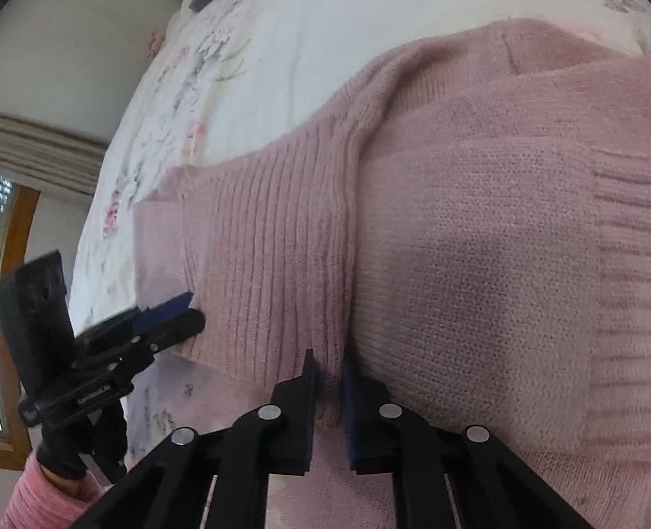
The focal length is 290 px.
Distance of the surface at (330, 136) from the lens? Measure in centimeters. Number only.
13
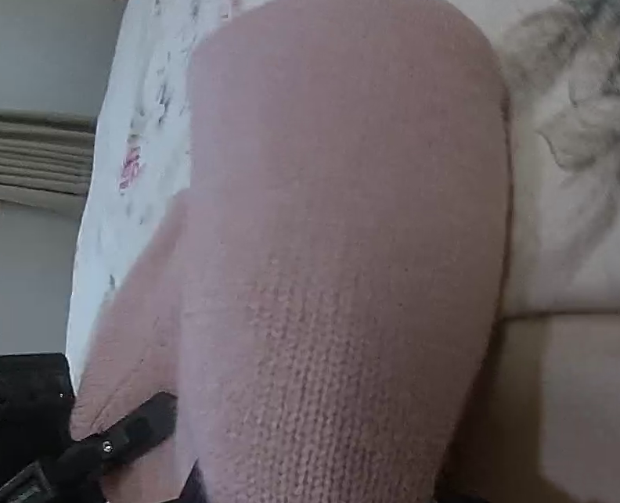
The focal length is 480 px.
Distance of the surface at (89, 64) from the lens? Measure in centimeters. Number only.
156
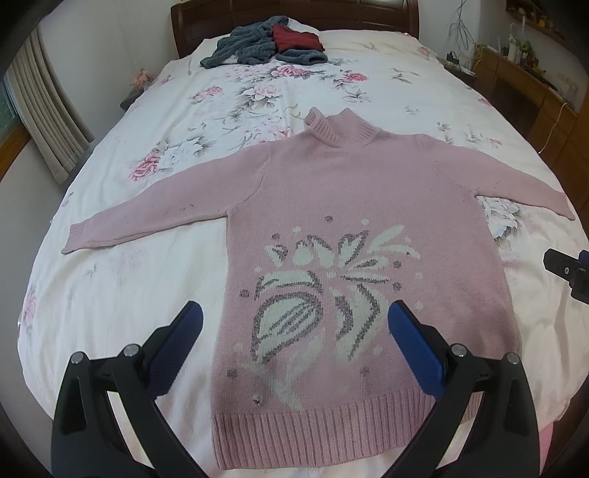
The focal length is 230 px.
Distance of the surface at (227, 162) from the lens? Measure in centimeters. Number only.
43
